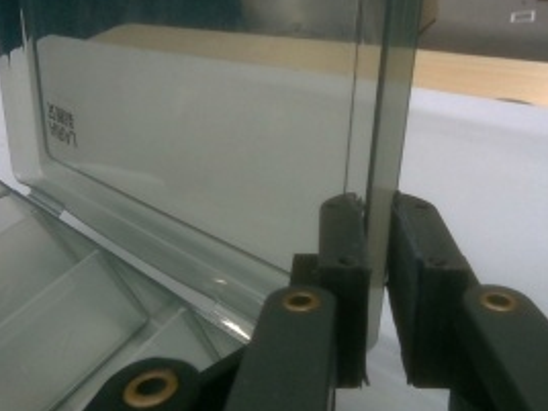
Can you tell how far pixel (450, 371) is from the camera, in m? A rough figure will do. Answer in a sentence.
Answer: From the viewpoint of this photo, pixel (450, 371) is 0.07 metres away.
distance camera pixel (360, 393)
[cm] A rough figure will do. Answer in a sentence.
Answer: Seen from the camera, pixel (360, 393) lies at a depth of 14 centimetres.
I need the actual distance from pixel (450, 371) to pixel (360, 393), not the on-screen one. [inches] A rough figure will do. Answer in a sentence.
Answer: Pixel (450, 371) and pixel (360, 393) sit about 3 inches from each other.
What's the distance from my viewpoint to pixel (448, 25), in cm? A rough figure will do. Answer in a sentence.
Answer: The range from the camera to pixel (448, 25) is 193 centimetres.
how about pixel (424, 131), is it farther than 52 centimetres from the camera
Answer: Nope.
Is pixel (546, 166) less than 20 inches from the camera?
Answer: Yep.
